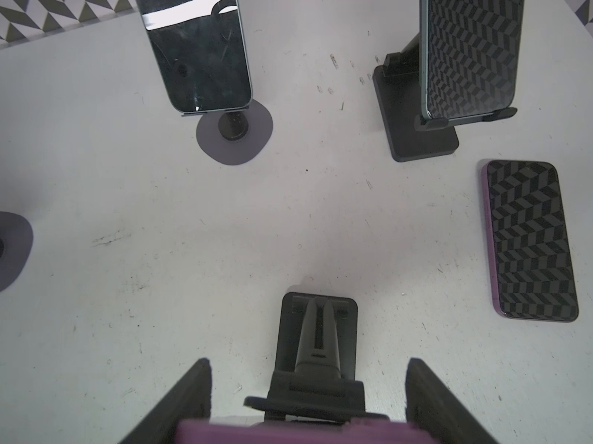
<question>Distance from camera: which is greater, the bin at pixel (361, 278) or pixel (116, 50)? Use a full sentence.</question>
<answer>I don't see any bin in this image.</answer>
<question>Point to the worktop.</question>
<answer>(116, 326)</answer>
